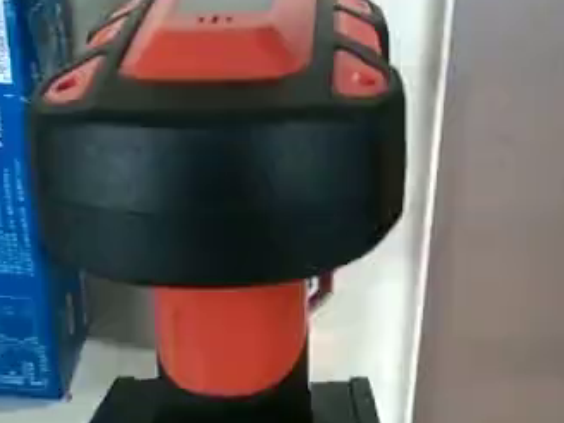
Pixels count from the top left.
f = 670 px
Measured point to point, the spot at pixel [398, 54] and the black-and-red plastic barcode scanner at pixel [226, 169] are 21.4 centimeters apart.
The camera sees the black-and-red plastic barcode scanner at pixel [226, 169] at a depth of 8.2 centimeters.
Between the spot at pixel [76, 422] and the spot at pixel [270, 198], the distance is 31.4 centimeters.
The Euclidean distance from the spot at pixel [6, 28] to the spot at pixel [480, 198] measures 20.9 centimeters.
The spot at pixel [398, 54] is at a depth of 28.0 centimeters.
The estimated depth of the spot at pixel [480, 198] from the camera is 30.4 centimeters.
